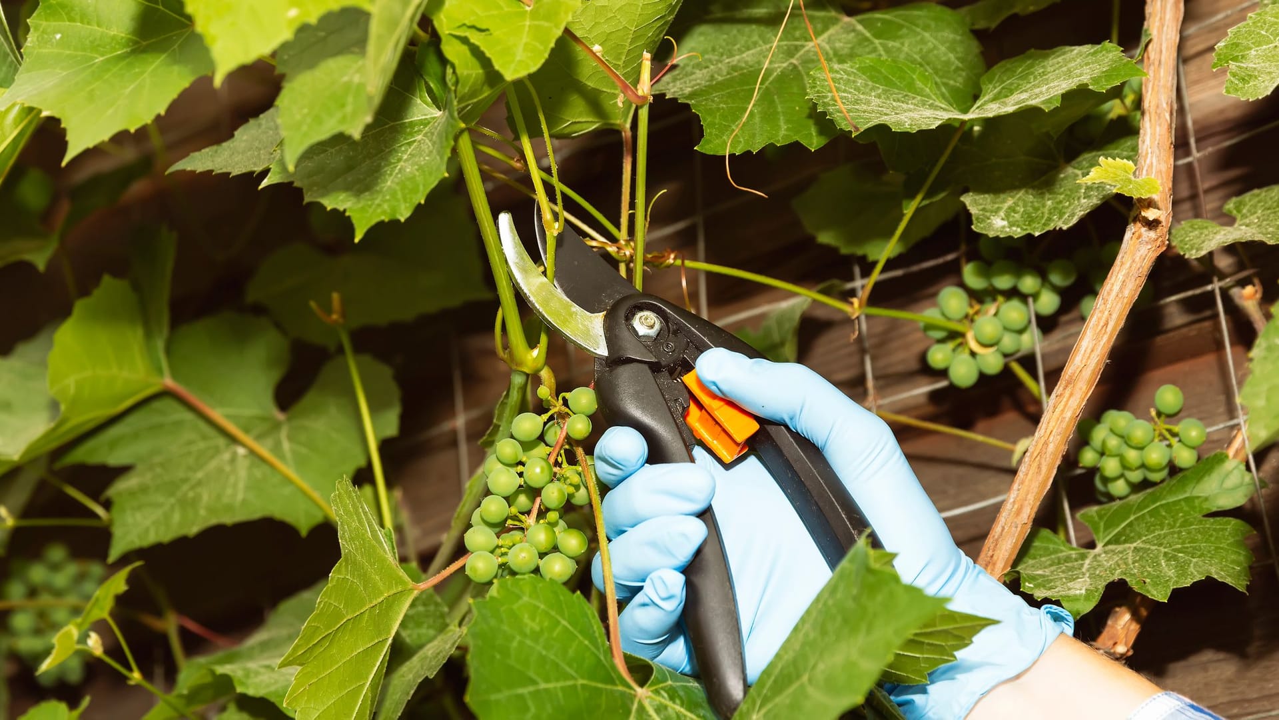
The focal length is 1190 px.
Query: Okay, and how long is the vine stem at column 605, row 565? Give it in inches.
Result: About 3.6 inches
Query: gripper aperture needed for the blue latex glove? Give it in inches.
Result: About 4.2 inches
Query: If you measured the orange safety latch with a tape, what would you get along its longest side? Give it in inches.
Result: About 1.3 inches
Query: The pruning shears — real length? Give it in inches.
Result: About 7.3 inches
